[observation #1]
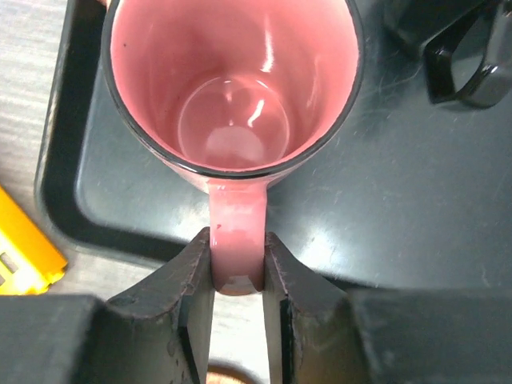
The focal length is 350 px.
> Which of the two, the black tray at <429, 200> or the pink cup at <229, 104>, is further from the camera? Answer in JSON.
{"value": "black tray"}
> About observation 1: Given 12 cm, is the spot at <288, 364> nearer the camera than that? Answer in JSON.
{"value": true}
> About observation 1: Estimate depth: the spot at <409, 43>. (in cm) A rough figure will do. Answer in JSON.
{"value_cm": 21}
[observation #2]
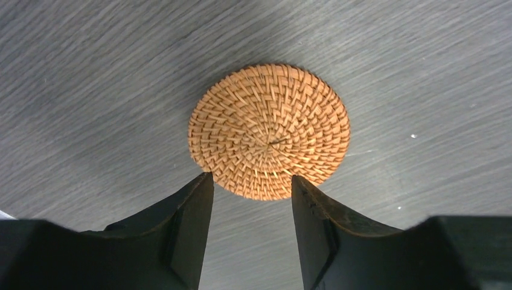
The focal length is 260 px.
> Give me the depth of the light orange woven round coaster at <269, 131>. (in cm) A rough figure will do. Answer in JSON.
{"value_cm": 16}
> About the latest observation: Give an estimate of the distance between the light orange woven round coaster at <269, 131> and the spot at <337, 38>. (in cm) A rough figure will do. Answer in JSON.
{"value_cm": 6}
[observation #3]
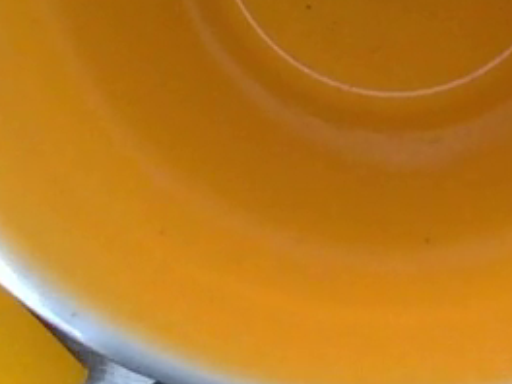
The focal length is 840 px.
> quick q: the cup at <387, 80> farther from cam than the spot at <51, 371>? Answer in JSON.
{"value": false}
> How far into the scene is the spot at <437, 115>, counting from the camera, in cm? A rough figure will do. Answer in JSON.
{"value_cm": 13}
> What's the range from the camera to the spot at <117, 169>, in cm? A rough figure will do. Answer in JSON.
{"value_cm": 8}
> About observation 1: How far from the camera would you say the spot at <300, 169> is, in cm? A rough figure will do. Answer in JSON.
{"value_cm": 23}
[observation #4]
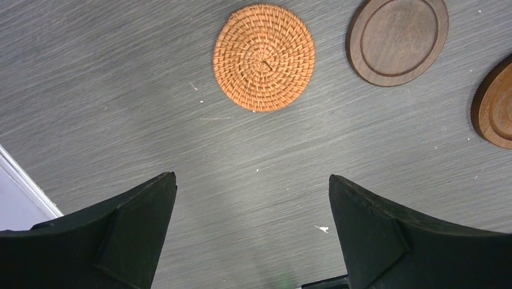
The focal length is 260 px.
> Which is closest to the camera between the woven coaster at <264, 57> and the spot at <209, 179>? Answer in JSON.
{"value": "woven coaster at <264, 57>"}
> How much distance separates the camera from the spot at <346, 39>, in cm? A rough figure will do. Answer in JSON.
{"value_cm": 24}
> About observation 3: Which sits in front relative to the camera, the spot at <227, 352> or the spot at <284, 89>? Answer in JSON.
{"value": "spot at <227, 352>"}
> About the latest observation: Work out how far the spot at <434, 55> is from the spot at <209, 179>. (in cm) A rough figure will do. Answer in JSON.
{"value_cm": 27}
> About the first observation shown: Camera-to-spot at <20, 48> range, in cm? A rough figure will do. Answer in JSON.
{"value_cm": 24}
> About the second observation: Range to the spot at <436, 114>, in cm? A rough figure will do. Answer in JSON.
{"value_cm": 16}
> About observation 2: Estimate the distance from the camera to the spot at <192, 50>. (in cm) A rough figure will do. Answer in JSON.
{"value_cm": 13}
